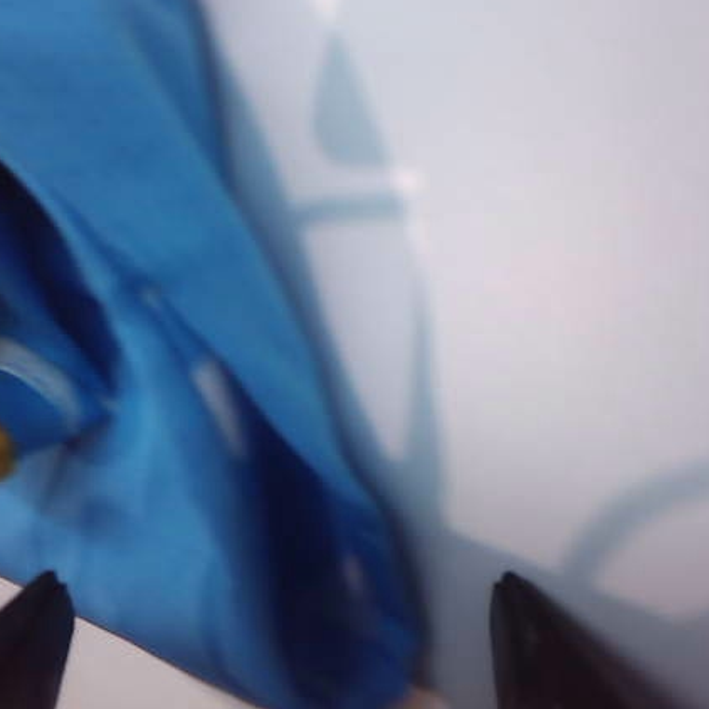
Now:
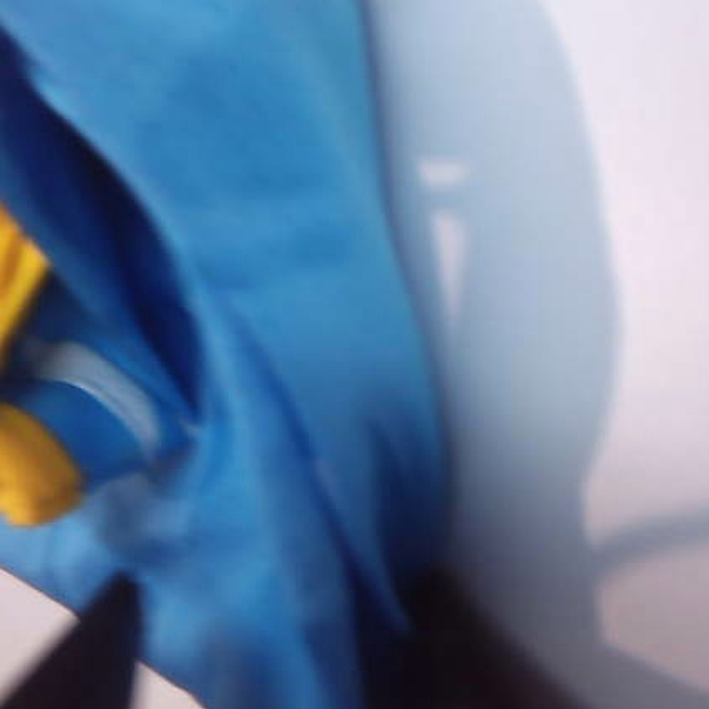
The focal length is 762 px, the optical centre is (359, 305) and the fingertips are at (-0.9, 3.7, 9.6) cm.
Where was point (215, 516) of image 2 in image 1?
[142, 481]
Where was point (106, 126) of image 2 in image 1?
out of view
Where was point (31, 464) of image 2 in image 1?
out of view
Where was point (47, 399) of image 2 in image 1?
out of view
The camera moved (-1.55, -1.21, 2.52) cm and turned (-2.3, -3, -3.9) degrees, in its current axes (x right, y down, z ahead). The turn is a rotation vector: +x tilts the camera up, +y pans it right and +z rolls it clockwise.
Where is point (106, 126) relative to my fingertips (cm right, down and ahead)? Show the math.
In image 1: out of view, so can't triangulate
Depth by eye ≈ 8.5 cm
Right of the camera = (x - centre x) · depth / focal length = (106 - 359) · 8.5 / 762 = -2.8 cm
Down from the camera = (y - centre y) · depth / focal length = (126 - 305) · 8.5 / 762 = -2.0 cm
Offset = (right, down, depth) - fingertips = (-2.8, -2.0, 8.5) - (-0.9, 3.7, 9.6) = (-1.9, -5.7, -1.1) cm
Would the fingertips close on that exact spot? no
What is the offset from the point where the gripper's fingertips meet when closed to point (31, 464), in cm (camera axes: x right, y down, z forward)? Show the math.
In image 1: out of view, so can't triangulate
Depth by eye ≈ 12.4 cm
Right of the camera = (x - centre x) · depth / focal length = (31 - 359) · 12.4 / 762 = -5.3 cm
Down from the camera = (y - centre y) · depth / focal length = (464 - 305) · 12.4 / 762 = 2.6 cm
Offset = (right, down, depth) - fingertips = (-5.3, 2.6, 12.4) - (-0.9, 3.7, 9.6) = (-4.4, -1.1, 2.8) cm
Would the fingertips close on that exact spot? no
